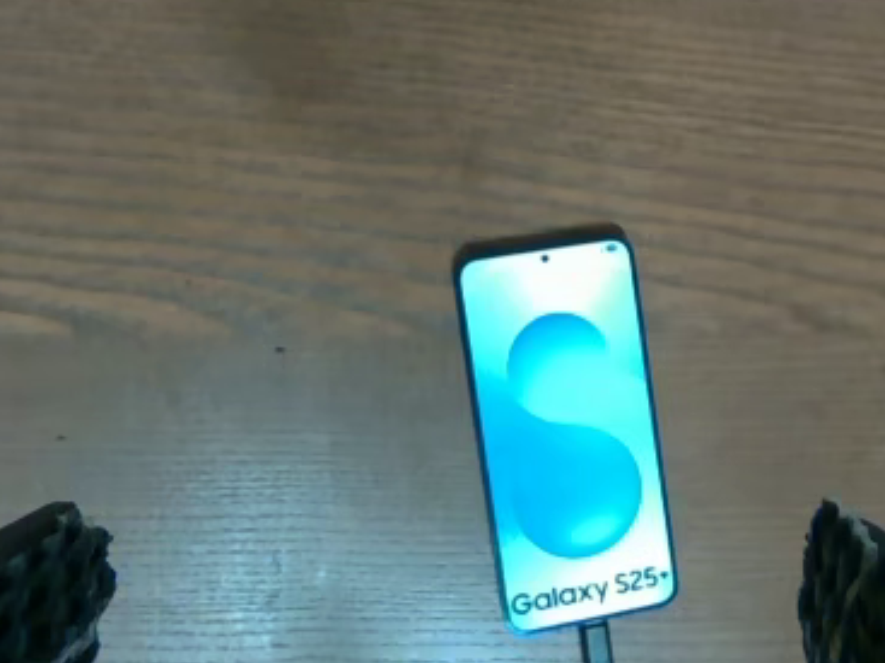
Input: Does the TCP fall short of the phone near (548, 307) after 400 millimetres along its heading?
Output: No.
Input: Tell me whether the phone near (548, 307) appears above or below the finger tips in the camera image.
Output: Above.
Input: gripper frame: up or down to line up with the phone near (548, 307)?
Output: Down.
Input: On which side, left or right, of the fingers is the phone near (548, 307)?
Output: right
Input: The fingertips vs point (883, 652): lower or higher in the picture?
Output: Higher.
